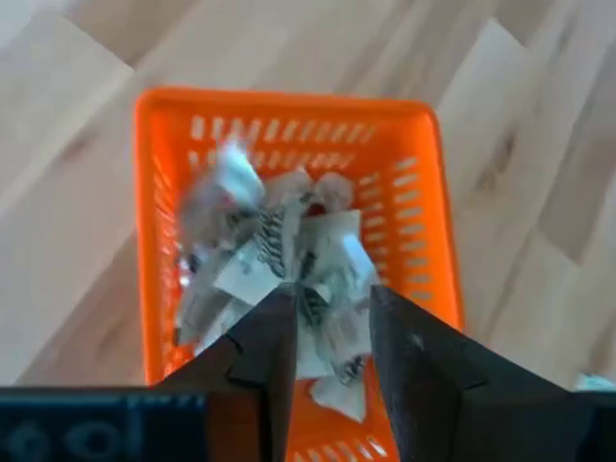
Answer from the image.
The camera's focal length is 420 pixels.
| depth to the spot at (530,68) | 25.9 cm |
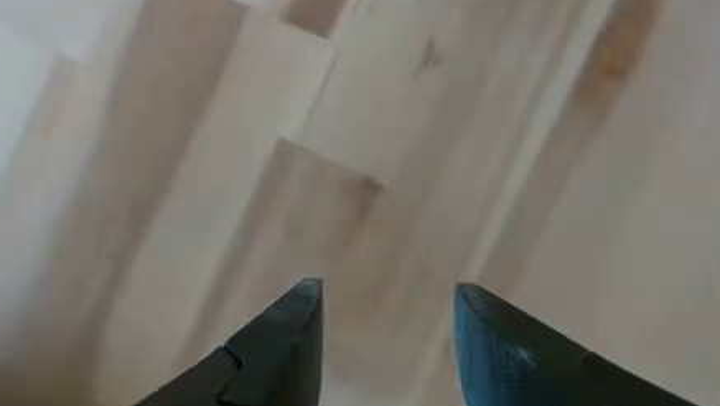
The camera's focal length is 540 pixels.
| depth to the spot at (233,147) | 20.0 cm |
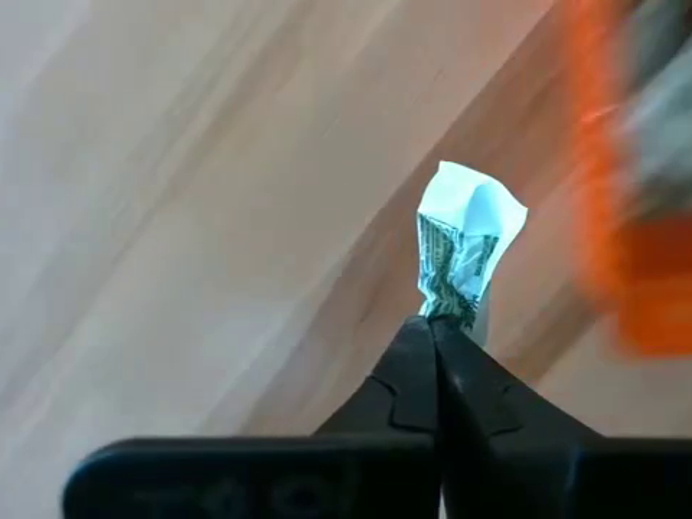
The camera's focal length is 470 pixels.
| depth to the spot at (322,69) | 16.8 cm |
